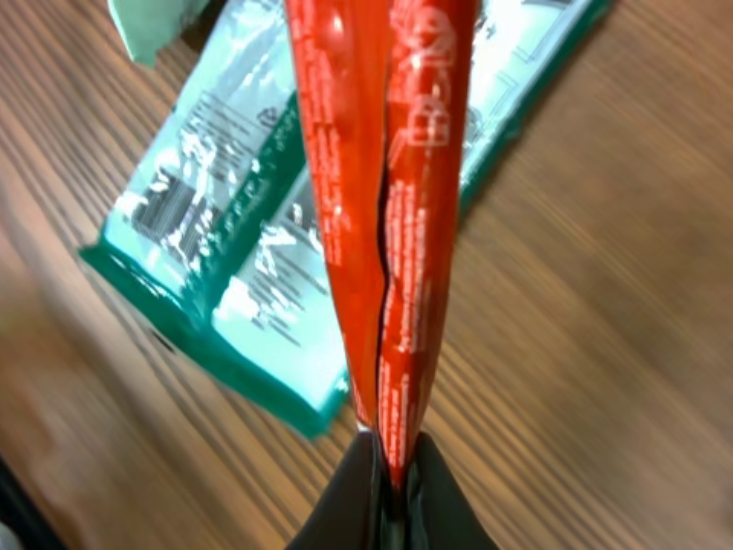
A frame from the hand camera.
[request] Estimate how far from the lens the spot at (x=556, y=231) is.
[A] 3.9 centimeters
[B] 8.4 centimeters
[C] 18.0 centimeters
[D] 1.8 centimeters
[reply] C
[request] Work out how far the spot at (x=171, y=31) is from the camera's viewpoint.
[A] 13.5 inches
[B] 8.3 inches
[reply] B
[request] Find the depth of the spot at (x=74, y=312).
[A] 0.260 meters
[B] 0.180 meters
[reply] A
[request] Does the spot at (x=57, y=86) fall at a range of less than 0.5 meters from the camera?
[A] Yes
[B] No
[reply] A
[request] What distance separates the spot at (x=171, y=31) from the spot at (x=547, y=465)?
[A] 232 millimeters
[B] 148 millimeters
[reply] A
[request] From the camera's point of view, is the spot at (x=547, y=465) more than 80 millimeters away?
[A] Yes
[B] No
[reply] A
